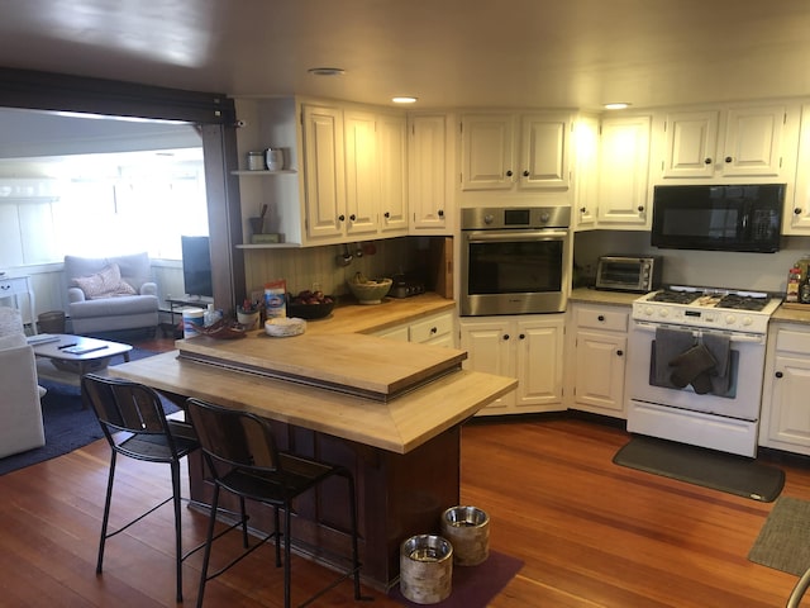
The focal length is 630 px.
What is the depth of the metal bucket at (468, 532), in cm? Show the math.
Edge pixels: (466, 505), (466, 566)
True size: about 26.8 cm
Size in the image = 566 - 505 = 61 px
Distance from the camera = focal length * true size / size in the image = 630 * 26.8 / 61 = 276.8 cm
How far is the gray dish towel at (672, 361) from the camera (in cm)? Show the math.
Edge pixels: (675, 328), (675, 389)
True size: about 37.8 cm
Size in the image = 389 - 328 = 61 px
Distance from the camera = focal length * true size / size in the image = 630 * 37.8 / 61 = 390.4 cm
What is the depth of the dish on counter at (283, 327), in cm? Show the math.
Edge pixels: (264, 329), (306, 325)
True size: about 22.2 cm
Size in the image = sqrt((306 - 264)^2 + (329 - 325)^2) = 42 px
Distance from the camera = focal length * true size / size in the image = 630 * 22.2 / 42 = 333.0 cm
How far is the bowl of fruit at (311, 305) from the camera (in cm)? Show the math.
Edge pixels: (286, 304), (334, 306)
True size: about 28.6 cm
Size in the image = sqrt((334 - 286)^2 + (306 - 304)^2) = 48 px
Distance from the camera = focal length * true size / size in the image = 630 * 28.6 / 48 = 375.4 cm
